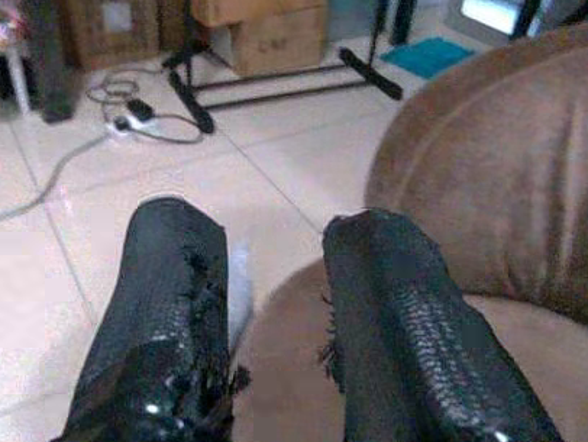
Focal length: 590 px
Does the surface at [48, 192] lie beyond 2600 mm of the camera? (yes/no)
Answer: No.
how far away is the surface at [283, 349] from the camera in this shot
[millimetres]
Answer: 645 mm.
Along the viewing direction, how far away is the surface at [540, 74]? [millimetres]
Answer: 657 mm.
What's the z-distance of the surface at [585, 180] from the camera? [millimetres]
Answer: 667 mm.
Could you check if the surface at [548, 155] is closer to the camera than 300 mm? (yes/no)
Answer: No.
